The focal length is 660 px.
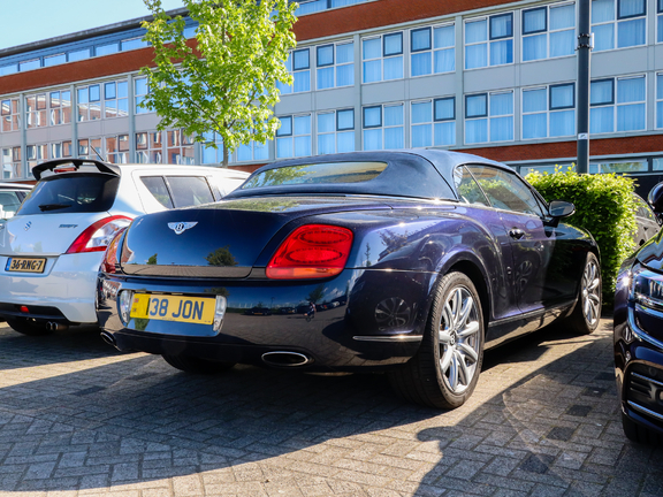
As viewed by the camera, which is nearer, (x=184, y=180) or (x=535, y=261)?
(x=535, y=261)

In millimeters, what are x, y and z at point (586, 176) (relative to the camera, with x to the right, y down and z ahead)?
(2907, -820, 7606)

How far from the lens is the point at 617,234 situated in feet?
23.9

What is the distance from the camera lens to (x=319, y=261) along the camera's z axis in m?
3.16

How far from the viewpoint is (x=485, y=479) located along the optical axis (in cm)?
275

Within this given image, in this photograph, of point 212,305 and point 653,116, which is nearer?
point 212,305

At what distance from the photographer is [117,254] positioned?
3.80m

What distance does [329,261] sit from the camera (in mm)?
3152

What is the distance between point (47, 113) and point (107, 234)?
41.6 meters

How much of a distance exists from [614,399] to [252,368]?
7.91 ft

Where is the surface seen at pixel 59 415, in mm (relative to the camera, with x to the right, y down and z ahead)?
(-1534, 944, 3722)

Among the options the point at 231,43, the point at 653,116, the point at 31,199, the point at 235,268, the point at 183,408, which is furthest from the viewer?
the point at 653,116

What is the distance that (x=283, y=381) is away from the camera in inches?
174

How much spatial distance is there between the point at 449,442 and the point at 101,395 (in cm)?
224

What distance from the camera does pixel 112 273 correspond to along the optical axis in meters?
3.80

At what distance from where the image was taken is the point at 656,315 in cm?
256

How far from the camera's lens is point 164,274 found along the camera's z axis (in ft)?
11.4

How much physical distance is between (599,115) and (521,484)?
26.3m

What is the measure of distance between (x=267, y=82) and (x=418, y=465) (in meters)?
15.3

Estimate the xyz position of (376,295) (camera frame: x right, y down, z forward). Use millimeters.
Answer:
(220, 225, 3212)

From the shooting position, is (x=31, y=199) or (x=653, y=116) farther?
(x=653, y=116)

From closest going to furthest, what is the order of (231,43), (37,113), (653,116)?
(231,43), (653,116), (37,113)

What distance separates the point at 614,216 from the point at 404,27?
24967 millimetres
